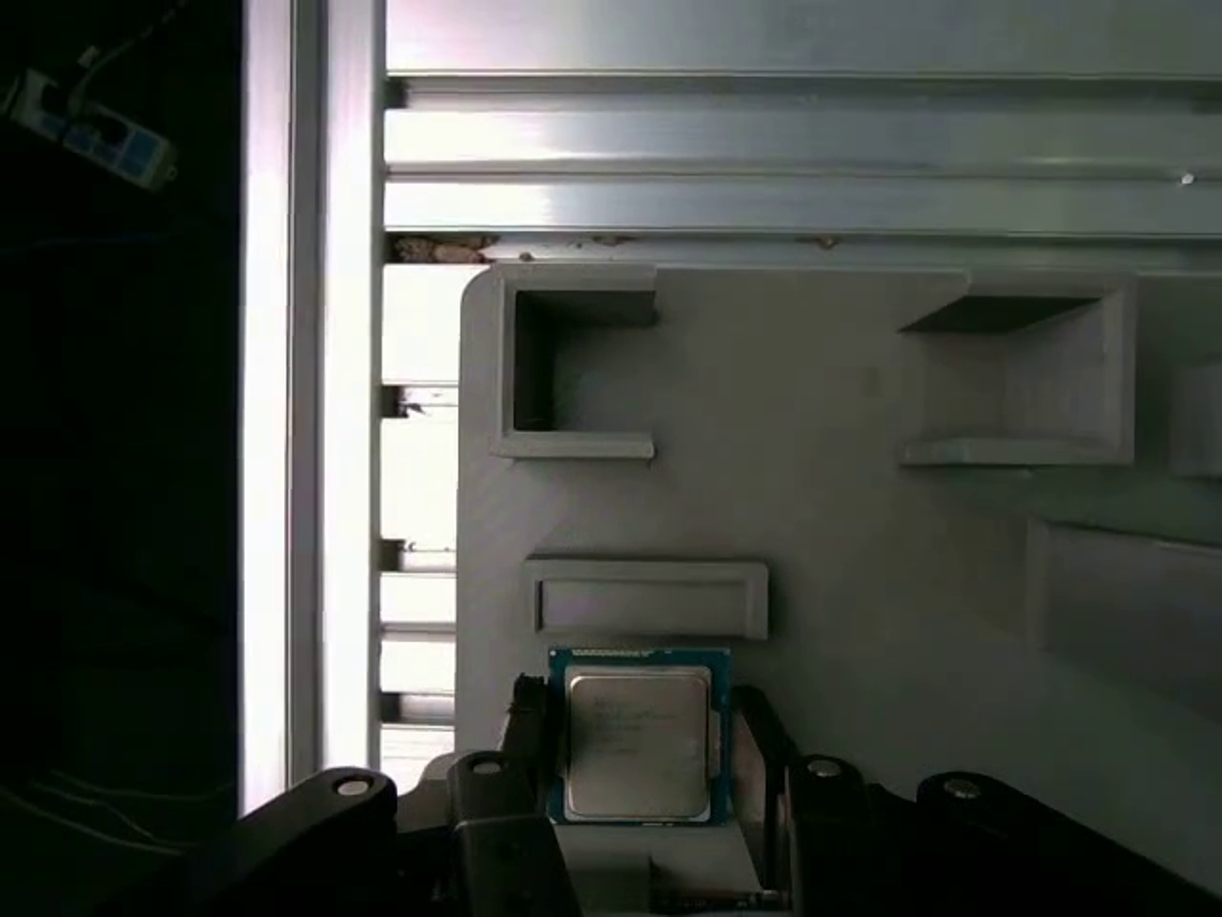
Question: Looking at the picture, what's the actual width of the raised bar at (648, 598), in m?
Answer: approx. 0.018 m

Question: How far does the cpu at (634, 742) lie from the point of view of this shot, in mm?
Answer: approx. 155 mm

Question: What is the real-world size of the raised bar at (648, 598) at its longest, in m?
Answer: approx. 0.056 m

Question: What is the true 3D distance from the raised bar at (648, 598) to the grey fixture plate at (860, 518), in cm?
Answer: approx. 5.6 cm

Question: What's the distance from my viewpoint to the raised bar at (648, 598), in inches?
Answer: approx. 7.0 in

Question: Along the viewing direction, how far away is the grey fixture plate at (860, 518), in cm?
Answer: approx. 18.6 cm

